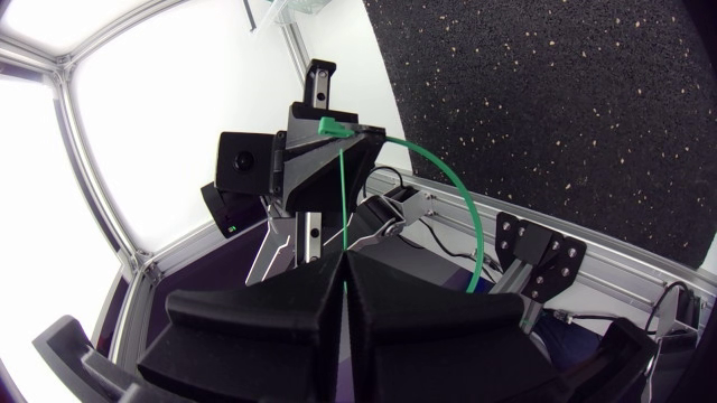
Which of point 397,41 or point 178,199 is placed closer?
point 397,41

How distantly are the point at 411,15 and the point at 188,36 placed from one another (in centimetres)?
63.1

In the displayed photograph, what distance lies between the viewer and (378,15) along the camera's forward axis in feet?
1.238

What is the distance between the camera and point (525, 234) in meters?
0.286

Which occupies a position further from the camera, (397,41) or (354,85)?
(354,85)

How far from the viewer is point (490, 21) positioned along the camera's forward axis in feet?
0.752

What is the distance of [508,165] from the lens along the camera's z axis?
1.053ft

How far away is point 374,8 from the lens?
1.225ft

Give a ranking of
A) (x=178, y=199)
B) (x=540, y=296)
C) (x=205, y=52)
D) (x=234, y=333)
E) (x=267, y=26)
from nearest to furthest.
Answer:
(x=234, y=333), (x=540, y=296), (x=267, y=26), (x=205, y=52), (x=178, y=199)

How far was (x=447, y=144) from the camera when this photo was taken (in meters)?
0.412

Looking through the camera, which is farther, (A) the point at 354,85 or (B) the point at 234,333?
(A) the point at 354,85

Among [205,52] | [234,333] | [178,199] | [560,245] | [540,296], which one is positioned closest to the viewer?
[234,333]

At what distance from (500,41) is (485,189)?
0.238 metres

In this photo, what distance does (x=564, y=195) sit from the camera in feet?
0.822

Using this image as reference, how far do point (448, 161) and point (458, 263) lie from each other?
10.79 inches

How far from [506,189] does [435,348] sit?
38.4 centimetres

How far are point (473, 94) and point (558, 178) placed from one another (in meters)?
0.170

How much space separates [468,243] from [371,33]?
48.0cm

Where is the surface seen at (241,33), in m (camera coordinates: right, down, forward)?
(-0.322, -0.473, 0.617)

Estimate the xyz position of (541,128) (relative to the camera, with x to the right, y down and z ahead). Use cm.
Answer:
(24.4, -7.7, 24.6)

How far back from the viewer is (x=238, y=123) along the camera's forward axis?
69.6 cm

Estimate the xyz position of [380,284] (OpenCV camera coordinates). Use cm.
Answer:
(0.9, 2.5, 6.3)

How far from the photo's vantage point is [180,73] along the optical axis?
564 mm
